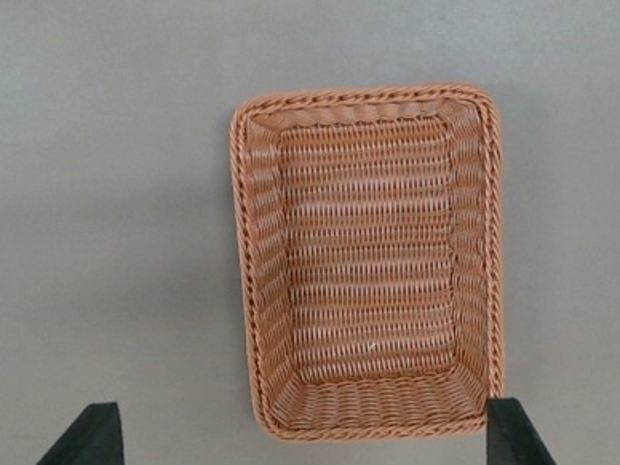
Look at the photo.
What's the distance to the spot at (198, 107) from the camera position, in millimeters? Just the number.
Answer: 618
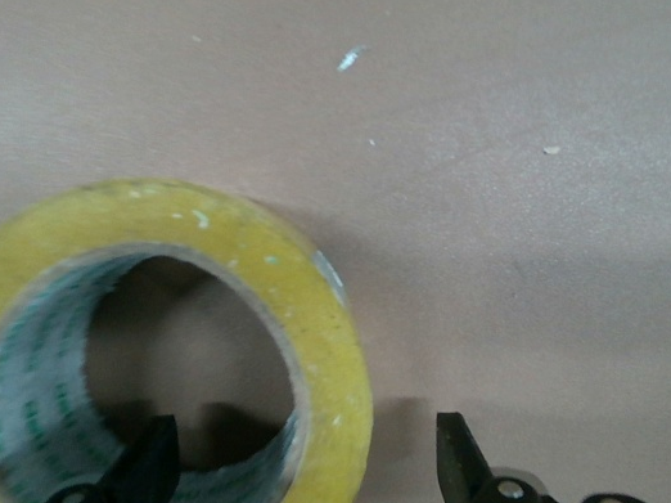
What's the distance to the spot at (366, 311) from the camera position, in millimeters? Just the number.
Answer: 156
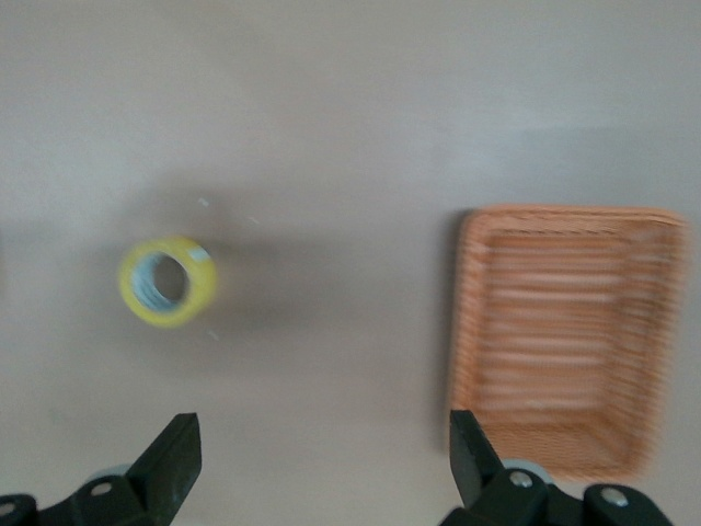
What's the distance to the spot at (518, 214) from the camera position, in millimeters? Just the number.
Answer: 482
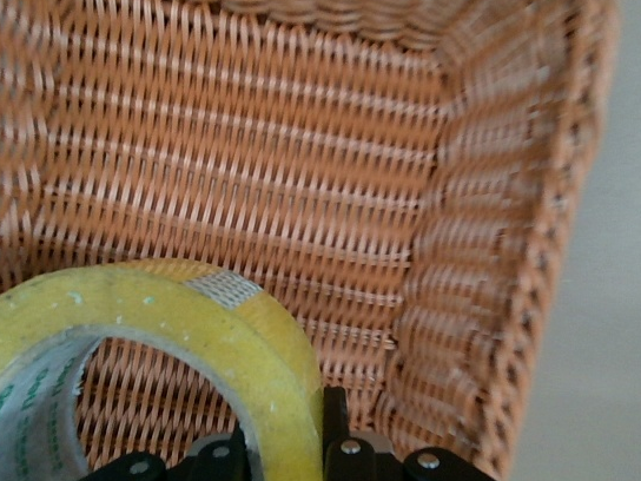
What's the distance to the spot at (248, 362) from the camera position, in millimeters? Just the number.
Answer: 114
